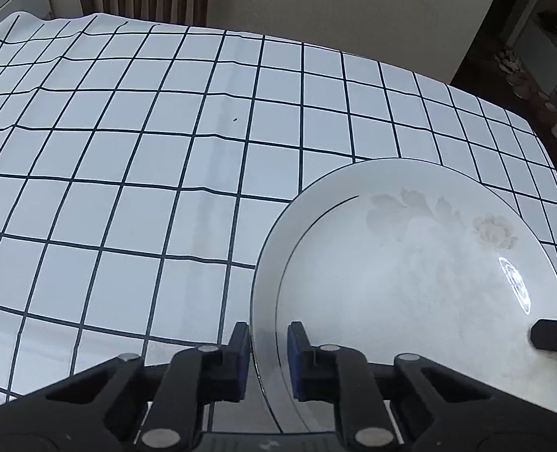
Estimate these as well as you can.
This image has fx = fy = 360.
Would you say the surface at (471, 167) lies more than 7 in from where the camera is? Yes
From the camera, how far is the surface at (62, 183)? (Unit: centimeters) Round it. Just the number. 21
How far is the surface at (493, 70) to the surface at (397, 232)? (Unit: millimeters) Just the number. 2414
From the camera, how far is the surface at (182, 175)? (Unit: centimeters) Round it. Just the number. 23
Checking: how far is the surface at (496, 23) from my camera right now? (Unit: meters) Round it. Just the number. 2.11
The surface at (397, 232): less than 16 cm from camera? No
